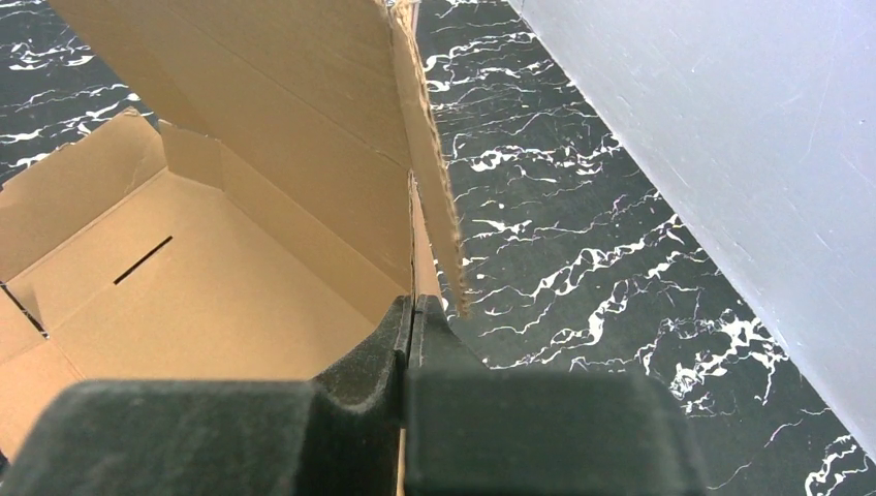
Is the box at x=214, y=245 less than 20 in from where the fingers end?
yes

